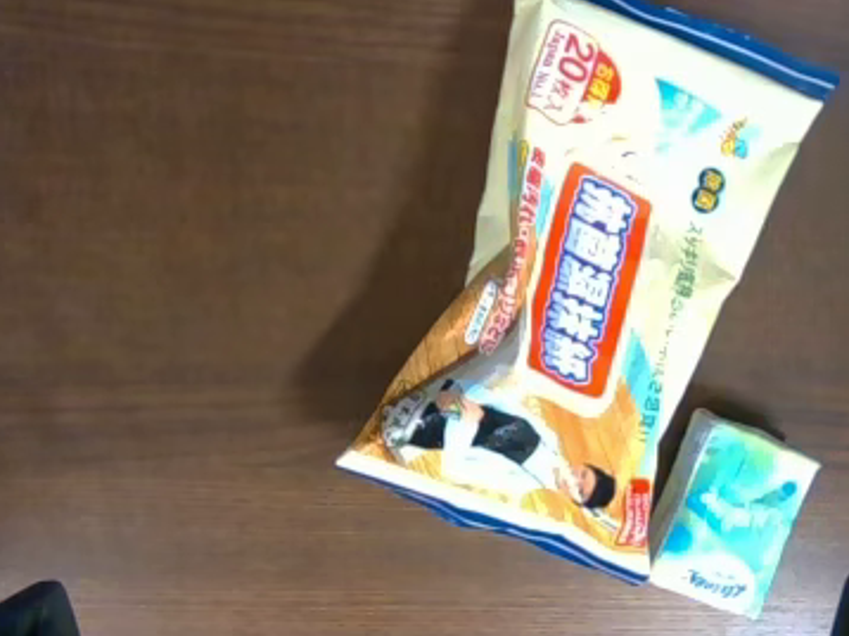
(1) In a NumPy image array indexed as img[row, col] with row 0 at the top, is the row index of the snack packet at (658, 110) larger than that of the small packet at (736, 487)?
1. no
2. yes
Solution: 1.
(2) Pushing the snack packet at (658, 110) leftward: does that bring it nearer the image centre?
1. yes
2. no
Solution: 1.
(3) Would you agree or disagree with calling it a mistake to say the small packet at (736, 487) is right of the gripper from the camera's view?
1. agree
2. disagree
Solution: 2.
